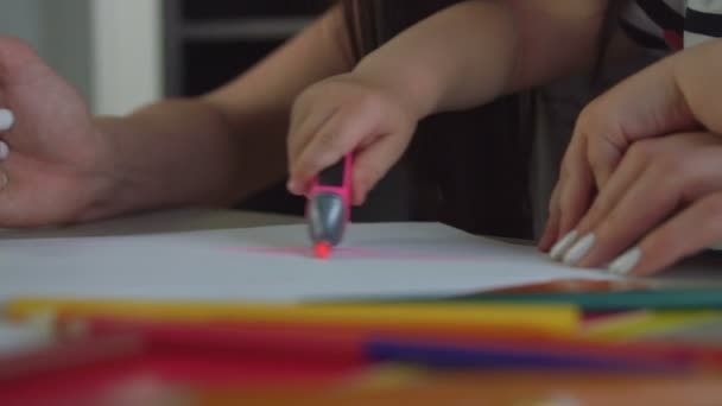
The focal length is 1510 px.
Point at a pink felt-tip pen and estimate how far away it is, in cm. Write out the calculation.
Position in the image: (330, 207)
Edge pixels: (320, 258), (347, 154)
Size in the image = √((347 - 320)² + (258 - 154)²) = 107 px
True size ≈ 4.4 cm
Distance = focal length · true size / size in the image = 1510 · 4.4 / 107 = 62.1 cm
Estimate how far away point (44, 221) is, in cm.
75.2
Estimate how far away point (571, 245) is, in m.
0.60
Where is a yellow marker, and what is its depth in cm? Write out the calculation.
Position in the image: (320, 312)
Edge pixels: (6, 308), (576, 317)
Size in the image = √((576 - 6)² + (317 - 308)²) = 570 px
True size ≈ 16.9 cm
Distance = focal length · true size / size in the image = 1510 · 16.9 / 570 = 44.8 cm
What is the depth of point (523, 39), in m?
0.79
